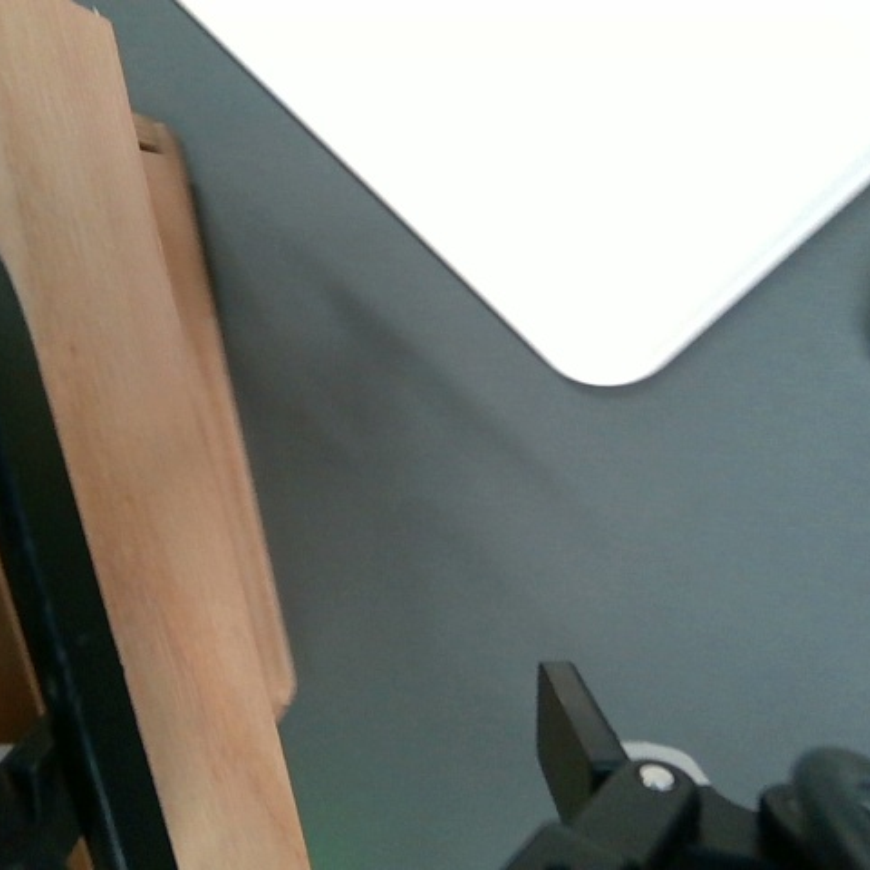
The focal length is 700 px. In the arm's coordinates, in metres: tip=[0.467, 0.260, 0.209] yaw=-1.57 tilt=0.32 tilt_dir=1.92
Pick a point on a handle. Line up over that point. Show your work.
Handle: at (19, 526)
Spot straight below the gripper: (483, 438)
Offset right in the picture ~ -0.027 m
Offset up in the picture ~ 0.051 m, ignoring height (the point only appears below the landing spot because of the viewpoint)
Picture right, in the arm's axes = (cos(yaw), sin(yaw)) = (cos(-1.57), sin(-1.57)) = (0.001, -1.000)
Picture up, in the arm's axes = (-sin(yaw), cos(yaw)) = (1.000, 0.001)
Move = offset right * picture right + offset up * picture up = -0.027 * (0.001, -1.000) + 0.051 * (1.000, 0.001) = (0.051, 0.027) m
New position = tip + move = (0.467, 0.260) + (0.051, 0.027) = (0.518, 0.287) m
Distance to move = sqrt(0.051**2 + 0.027**2) = 0.058 m
Already lined up (within 0.02 m)? 0.058 >= 0.02, so no
